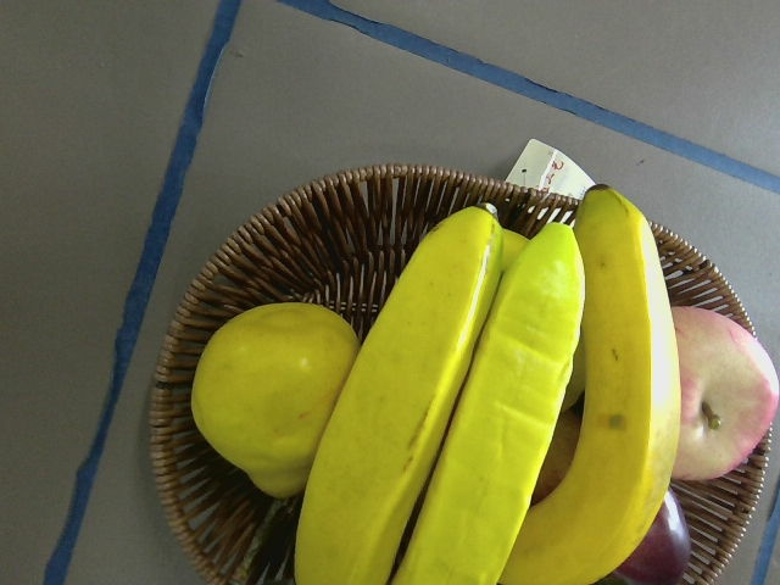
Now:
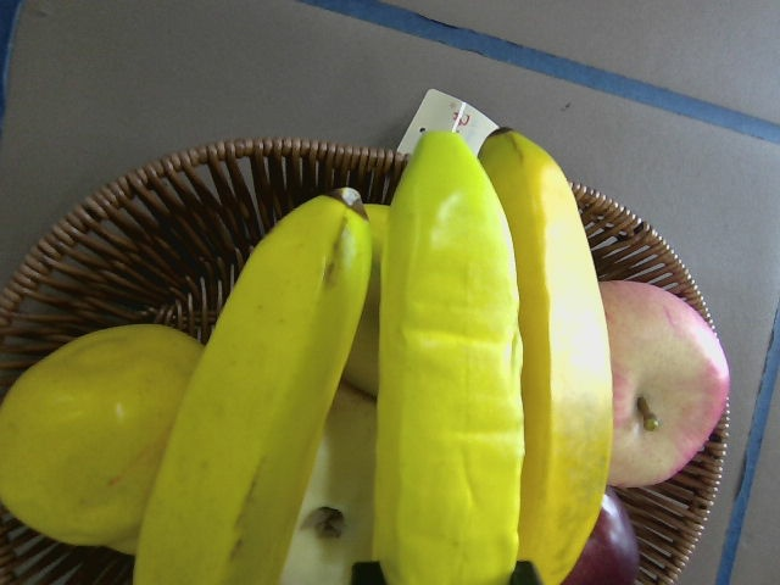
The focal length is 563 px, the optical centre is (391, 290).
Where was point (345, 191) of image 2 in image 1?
[487, 206]
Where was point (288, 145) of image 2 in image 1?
[433, 172]
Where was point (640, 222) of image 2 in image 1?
[704, 259]
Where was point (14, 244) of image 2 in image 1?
[194, 232]
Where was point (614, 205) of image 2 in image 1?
[684, 243]
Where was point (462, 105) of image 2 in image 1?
[557, 153]
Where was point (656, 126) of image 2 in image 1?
[714, 184]
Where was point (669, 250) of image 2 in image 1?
[727, 285]
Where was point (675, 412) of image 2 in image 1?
[734, 414]
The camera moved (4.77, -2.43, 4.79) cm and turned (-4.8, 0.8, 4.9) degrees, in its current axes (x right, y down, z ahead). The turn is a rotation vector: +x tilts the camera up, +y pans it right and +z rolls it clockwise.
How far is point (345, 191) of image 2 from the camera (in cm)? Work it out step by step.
Match in image 1: (487, 206)
Lens distortion: small
With the camera's turn undone = (487, 206) rotated by (4.8, -0.8, -4.9) degrees = (471, 150)
Shift in x = 471 − 345 = 126 px
Pixels from centre = 471 − 391 = 80 px
Depth = (focal length × move right − pixels from centre × move ahead) ÷ shift = (563 × 4.77 − 80 × 4.79) ÷ 126 = (2685.51 − 383.2) ÷ 126 = 2302.31 ÷ 126 = 18.3 cm
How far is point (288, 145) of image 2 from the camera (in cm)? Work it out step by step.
Match in image 1: (433, 172)
Lens distortion: small
With the camera's turn undone = (433, 172) rotated by (4.8, -0.8, -4.9) degrees = (413, 119)
Shift in x = 413 − 288 = 125 px
Pixels from centre = 413 − 391 = 22 px
Depth = (focal length × move right − pixels from centre × move ahead) ÷ shift = (563 × 4.77 − 22 × 4.79) ÷ 125 = (2685.51 − 105.38) ÷ 125 = 2580.13 ÷ 125 = 20.6 cm
